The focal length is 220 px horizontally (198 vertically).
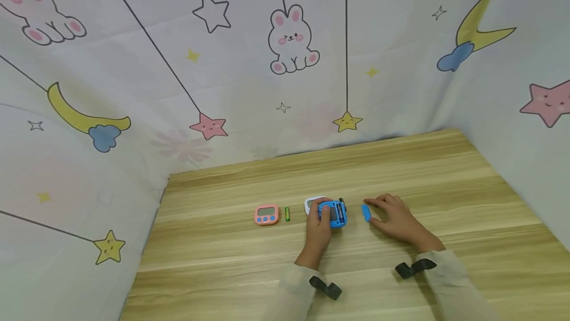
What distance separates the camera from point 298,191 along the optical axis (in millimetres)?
643

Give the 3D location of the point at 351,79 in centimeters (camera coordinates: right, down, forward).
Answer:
(16.1, -22.8, 55.4)

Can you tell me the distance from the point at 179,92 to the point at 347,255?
1.945 feet

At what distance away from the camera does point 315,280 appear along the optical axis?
440 millimetres

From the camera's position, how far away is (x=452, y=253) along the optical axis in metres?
0.432

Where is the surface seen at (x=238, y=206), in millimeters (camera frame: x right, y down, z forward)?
(-150, 152, 649)

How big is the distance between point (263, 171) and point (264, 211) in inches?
6.44

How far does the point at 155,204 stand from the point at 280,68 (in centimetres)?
59.4

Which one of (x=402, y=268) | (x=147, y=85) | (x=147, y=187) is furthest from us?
(x=147, y=187)

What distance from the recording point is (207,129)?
622 millimetres

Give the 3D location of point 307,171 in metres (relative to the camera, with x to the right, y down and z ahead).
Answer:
(0.059, 0.040, 0.687)

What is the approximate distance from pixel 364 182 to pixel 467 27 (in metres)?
0.447

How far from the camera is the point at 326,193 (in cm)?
62.8

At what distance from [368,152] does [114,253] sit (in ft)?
2.460

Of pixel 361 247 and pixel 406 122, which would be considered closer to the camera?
pixel 361 247

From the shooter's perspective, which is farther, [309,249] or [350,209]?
[350,209]

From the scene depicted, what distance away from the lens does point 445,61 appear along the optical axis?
521 mm

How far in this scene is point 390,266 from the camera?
19.22 inches

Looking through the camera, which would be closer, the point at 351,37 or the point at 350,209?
the point at 351,37

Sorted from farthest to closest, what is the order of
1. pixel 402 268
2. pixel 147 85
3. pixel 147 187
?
pixel 147 187, pixel 147 85, pixel 402 268

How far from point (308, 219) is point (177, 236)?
0.390 metres

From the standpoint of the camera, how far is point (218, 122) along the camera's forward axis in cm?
61.3

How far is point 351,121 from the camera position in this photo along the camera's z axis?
2.210ft
